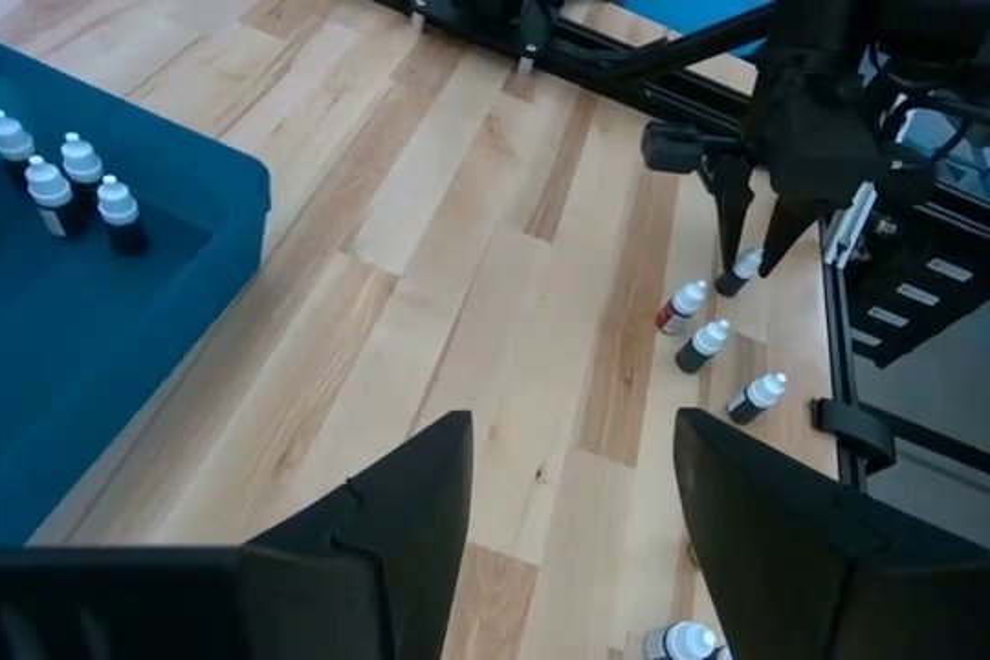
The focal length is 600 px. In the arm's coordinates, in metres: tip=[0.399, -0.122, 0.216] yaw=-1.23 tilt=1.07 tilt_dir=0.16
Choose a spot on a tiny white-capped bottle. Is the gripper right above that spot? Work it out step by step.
Tiny white-capped bottle: at (114, 200)
Where the gripper would land: below the image
Gap right in the image ≈ -0.188 m
Gap up in the image ≈ 0.200 m
Image right, in the arm's axes = (cos(yaw), sin(yaw)) = (cos(-1.23), sin(-1.23)) = (0.334, -0.942)
Image up, in the arm's axes = (-sin(yaw), cos(yaw)) = (0.942, 0.334)
Move = gap right * image right + gap up * image up = -0.188 * (0.334, -0.942) + 0.200 * (0.942, 0.334) = (0.126, 0.244) m
Goal = tip + move = (0.399, -0.122) + (0.126, 0.244) = (0.525, 0.122) m
Distance to move = sqrt(0.126^2 + 0.244^2) = 0.275 m
Lined up (within 0.02 m)? 0.275 >= 0.02, so no
